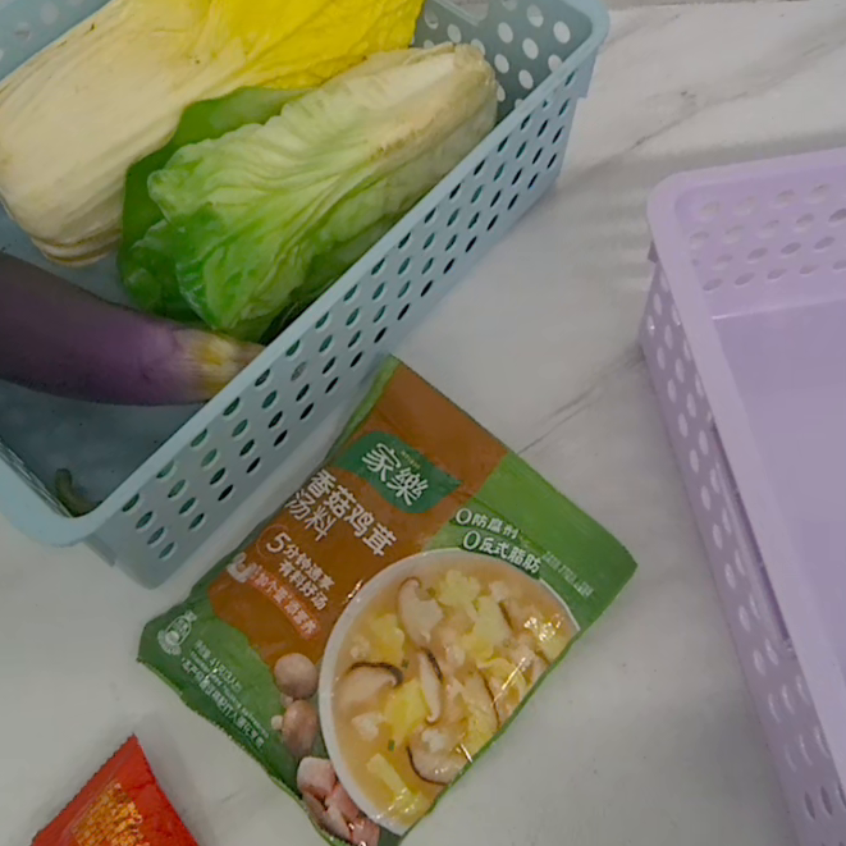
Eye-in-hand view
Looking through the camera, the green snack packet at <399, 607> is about 32.2 cm away.
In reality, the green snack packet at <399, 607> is 14.3 cm wide.
